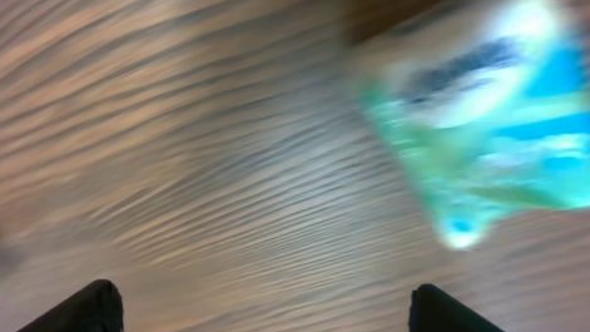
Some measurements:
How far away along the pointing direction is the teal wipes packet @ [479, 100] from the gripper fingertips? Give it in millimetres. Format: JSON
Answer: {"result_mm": 30}
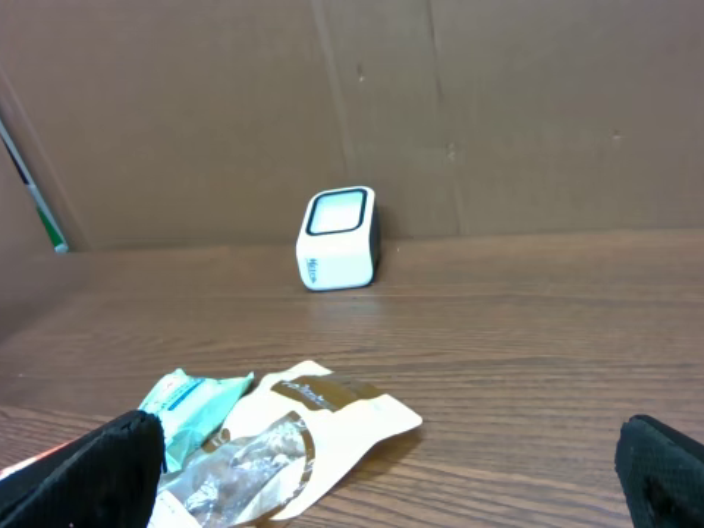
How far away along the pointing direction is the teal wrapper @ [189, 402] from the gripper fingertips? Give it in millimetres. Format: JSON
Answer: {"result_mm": 221}
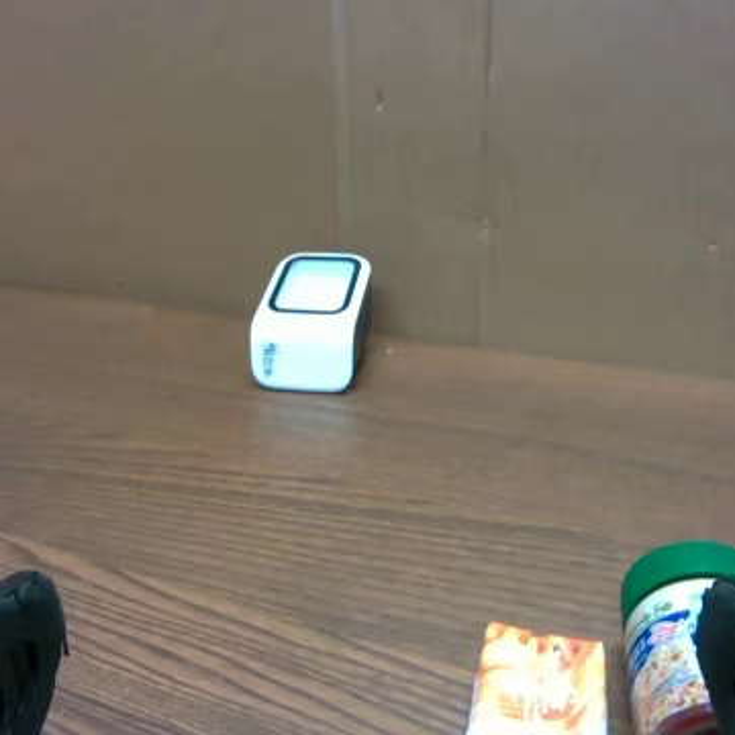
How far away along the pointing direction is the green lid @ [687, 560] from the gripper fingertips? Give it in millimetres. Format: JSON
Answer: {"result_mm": 149}
